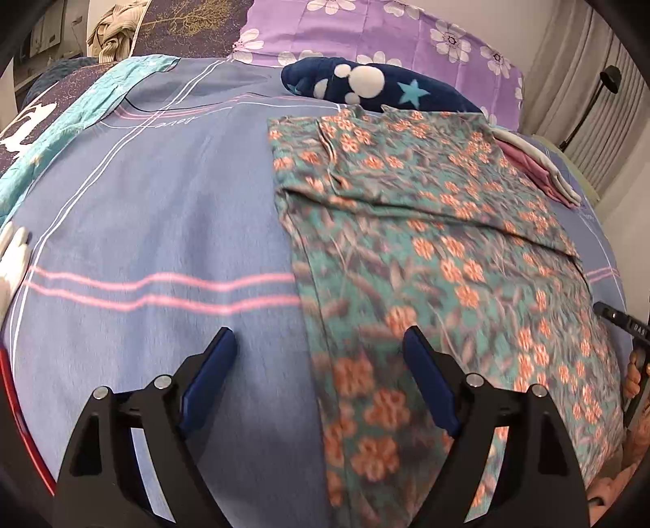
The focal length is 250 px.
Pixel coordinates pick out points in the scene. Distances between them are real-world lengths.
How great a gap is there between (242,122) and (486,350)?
31.0 cm

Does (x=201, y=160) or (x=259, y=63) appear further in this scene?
(x=259, y=63)

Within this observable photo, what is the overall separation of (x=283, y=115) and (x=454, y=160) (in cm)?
21.4

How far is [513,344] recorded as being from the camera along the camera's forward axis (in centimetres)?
12.3

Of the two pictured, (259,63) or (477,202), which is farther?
(259,63)

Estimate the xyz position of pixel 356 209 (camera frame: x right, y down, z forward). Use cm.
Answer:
(2.4, -3.6, 16.3)

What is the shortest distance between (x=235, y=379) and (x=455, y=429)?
0.295 ft

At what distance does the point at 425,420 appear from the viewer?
94mm

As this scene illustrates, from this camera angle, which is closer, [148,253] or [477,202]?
[148,253]

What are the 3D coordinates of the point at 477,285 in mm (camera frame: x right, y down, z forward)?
(104, 14, 143)

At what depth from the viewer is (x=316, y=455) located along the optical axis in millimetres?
83

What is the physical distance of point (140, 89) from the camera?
0.28m

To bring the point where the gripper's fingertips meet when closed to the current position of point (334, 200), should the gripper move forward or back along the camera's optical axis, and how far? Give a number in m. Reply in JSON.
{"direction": "forward", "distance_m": 0.029}

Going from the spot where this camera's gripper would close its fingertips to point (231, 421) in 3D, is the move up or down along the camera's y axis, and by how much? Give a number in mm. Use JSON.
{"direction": "down", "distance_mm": 33}

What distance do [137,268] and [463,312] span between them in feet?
0.66

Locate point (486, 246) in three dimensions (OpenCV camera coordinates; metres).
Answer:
(0.138, -0.014, 0.176)

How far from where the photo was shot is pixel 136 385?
8.9 centimetres

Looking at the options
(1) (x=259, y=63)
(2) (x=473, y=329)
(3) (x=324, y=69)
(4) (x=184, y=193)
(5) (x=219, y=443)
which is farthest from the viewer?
(1) (x=259, y=63)

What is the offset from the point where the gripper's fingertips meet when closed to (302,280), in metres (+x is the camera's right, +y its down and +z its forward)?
(-0.009, -0.027, -0.006)

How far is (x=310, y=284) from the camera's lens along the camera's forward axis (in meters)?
0.12

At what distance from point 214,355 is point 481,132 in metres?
0.46

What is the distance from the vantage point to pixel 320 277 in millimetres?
125

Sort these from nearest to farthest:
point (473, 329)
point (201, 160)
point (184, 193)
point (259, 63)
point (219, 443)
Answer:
point (219, 443)
point (473, 329)
point (184, 193)
point (201, 160)
point (259, 63)

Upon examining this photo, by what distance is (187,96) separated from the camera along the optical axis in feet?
1.16

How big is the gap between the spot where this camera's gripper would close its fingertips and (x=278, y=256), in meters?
0.05

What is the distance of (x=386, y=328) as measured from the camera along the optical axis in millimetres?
117

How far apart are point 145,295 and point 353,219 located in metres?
0.14
